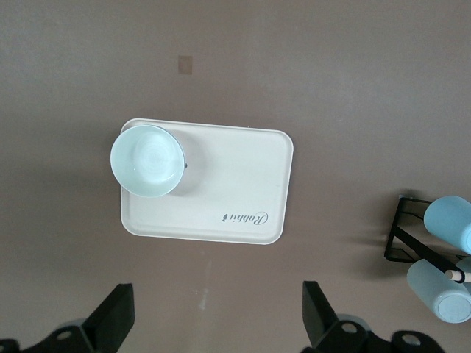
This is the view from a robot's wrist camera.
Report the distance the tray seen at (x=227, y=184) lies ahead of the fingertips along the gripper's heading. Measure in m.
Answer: Roughly 0.369 m ahead of the tips.
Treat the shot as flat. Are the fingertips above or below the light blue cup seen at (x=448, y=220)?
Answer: In the shot, the fingertips are below the light blue cup seen at (x=448, y=220).
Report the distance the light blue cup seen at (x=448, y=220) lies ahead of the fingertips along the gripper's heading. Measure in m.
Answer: Roughly 0.264 m ahead of the tips.
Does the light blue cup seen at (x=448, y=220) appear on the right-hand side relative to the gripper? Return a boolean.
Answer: true
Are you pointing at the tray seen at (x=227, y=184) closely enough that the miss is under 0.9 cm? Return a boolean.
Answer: false
